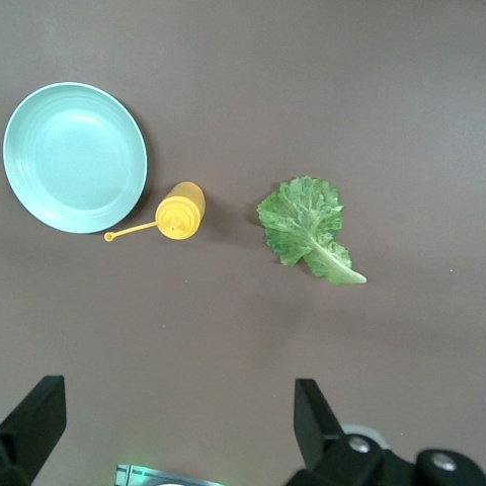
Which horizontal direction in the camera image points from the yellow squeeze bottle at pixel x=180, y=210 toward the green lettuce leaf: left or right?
Right
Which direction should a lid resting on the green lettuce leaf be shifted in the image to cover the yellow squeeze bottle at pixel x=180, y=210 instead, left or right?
Left
